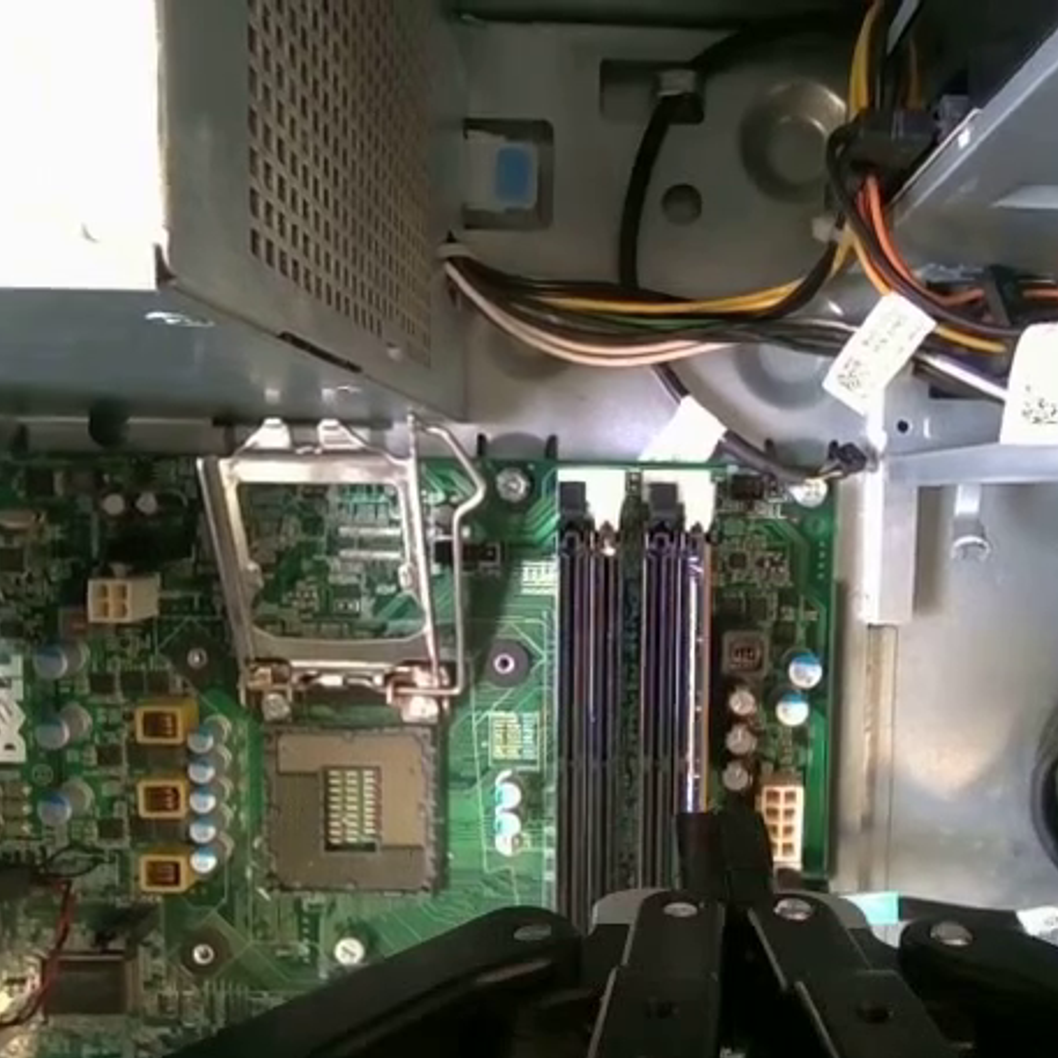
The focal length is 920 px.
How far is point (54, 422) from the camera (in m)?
0.223
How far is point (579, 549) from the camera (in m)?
0.215
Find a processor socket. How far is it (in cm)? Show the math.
Position in the image: (343, 802)
Opposite edges: (269, 809), (436, 809)
Apparent size = 436 − 269 = 167 px
Physical size ≈ 4.1 cm
Depth = focal length × physical size ÷ apparent size = 920 × 4.1 ÷ 167 = 22.6 cm
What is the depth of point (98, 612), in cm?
21.0
